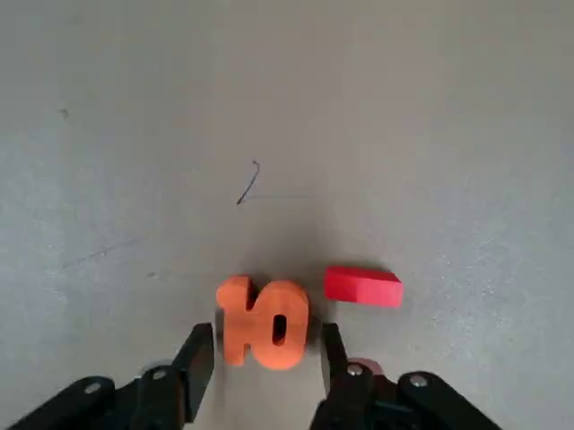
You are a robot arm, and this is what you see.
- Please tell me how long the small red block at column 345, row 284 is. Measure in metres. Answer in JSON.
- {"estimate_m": 0.032}
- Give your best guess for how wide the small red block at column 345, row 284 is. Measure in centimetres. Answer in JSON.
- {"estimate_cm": 1.4}
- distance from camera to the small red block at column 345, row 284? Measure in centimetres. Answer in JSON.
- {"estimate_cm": 14.3}
